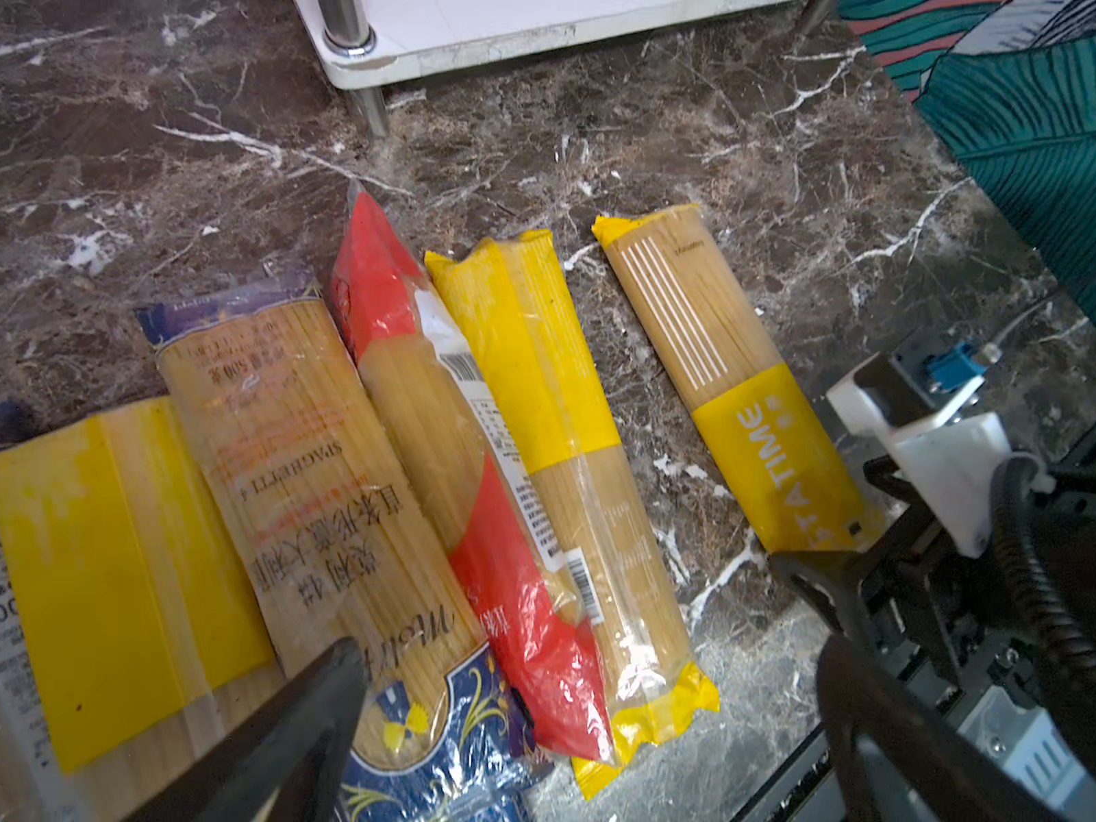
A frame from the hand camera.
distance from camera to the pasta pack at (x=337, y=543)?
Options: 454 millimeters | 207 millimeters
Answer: 207 millimeters
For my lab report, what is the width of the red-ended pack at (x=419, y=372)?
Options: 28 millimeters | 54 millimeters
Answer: 54 millimeters
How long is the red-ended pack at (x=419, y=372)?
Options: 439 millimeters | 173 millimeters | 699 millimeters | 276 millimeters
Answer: 276 millimeters
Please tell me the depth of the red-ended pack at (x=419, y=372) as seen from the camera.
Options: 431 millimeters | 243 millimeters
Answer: 243 millimeters
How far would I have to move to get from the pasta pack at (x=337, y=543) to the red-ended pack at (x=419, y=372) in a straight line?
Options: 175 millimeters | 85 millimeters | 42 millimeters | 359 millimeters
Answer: 85 millimeters
